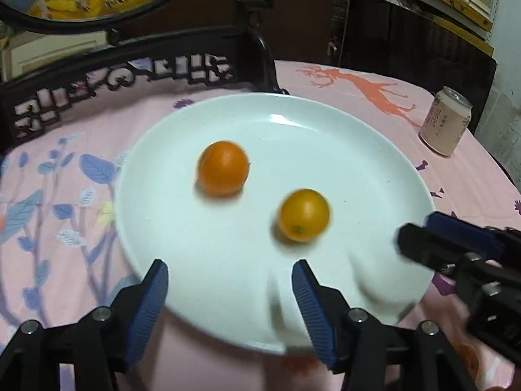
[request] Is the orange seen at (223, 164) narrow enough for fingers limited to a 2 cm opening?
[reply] no
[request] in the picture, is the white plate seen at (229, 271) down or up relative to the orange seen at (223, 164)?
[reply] down
